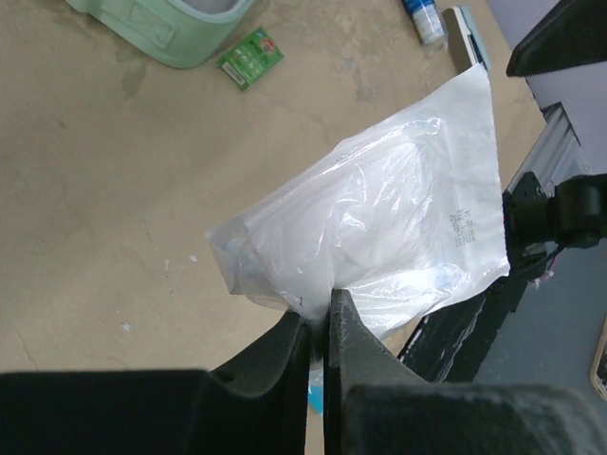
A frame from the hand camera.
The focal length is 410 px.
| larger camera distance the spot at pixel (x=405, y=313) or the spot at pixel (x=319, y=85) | spot at pixel (x=319, y=85) |
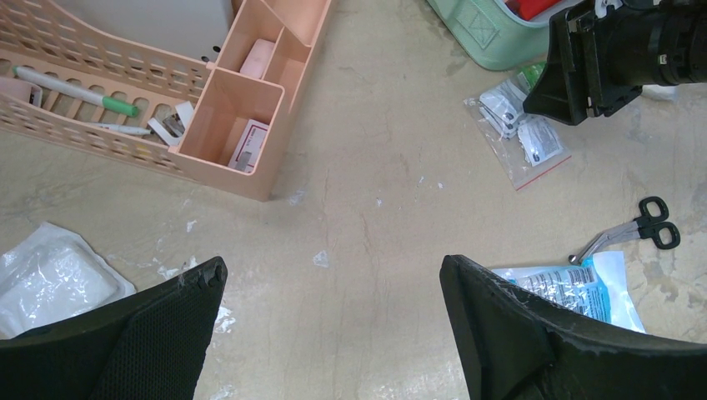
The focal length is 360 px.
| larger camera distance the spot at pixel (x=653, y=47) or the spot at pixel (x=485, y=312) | spot at pixel (x=653, y=47) |
